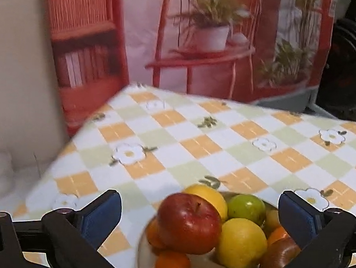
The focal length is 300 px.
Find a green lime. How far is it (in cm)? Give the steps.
Pixel: (246, 210)
Endpoints: (227, 202), (266, 214)
Size in pixels = √((266 - 227)² + (214 - 202)²) = 41 px
True size ≈ 4.9 cm
Distance from the camera = focal length · true size / size in pixels = 300 · 4.9 / 41 = 35.9 cm
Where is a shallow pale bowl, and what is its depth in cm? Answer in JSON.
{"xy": [142, 247], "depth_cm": 31.1}
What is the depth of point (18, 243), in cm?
7.1
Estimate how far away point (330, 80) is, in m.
1.513
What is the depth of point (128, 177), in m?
0.435
